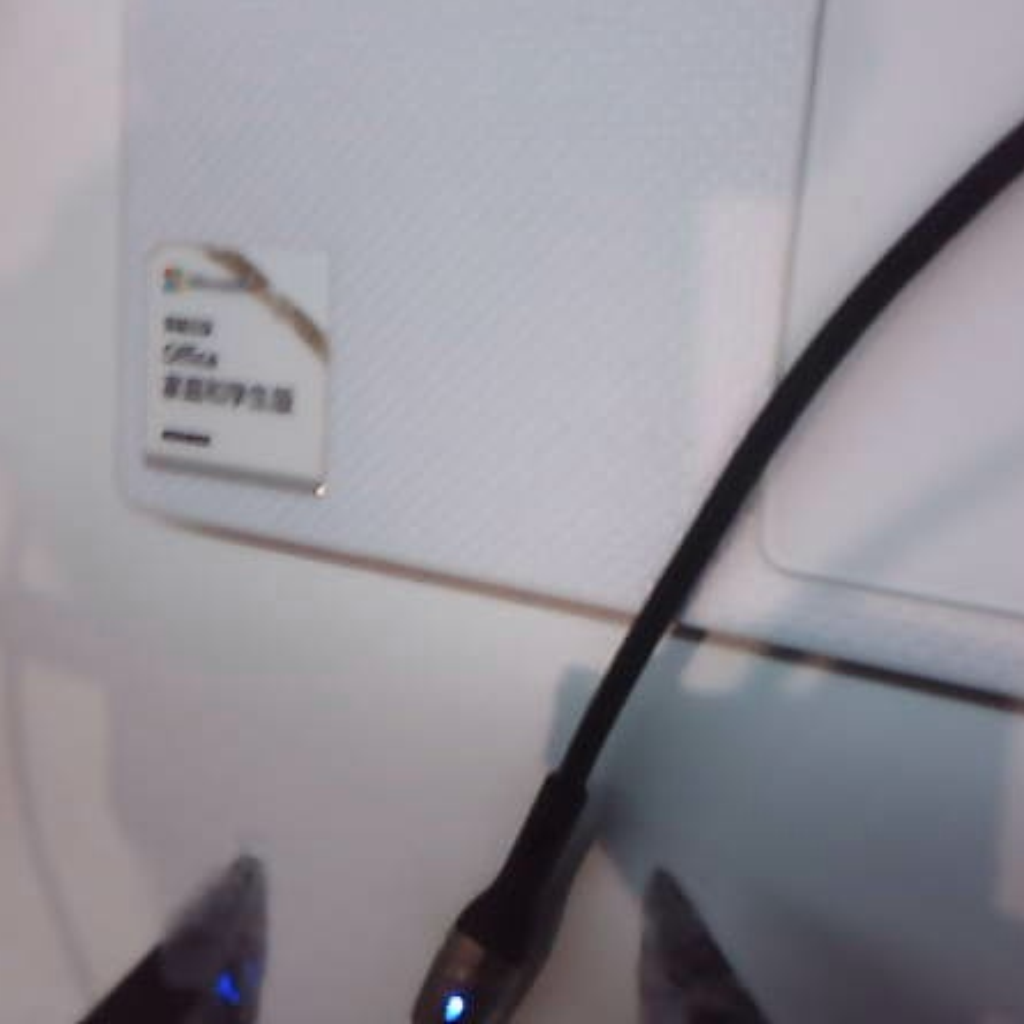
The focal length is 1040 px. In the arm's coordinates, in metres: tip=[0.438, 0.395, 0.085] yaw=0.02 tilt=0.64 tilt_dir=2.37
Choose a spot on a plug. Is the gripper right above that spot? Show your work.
Plug: at (491, 958)
Where the gripper would land: (601, 759)
Error right in the picture: about -0.013 m
Error up in the picture: about -0.026 m
Picture right, in the arm's axes = (cos(yaw), sin(yaw)) = (cos(0.02), sin(0.02)) = (1.000, 0.020)
Picture up, in the arm's axes = (-sin(yaw), cos(yaw)) = (-0.020, 1.000)
Move = error right * picture right + error up * picture up = -0.013 * (1.000, 0.020) + (-0.026) * (-0.020, 1.000) = (-0.012, -0.026) m
Goal = tip + move = (0.438, 0.395) + (-0.012, -0.026) = (0.426, 0.369) m
Distance to move = sqrt((-0.012)^2 + (-0.026)^2) = 0.029 m
Lined up (within 0.02 m)? 0.029 >= 0.02, so no
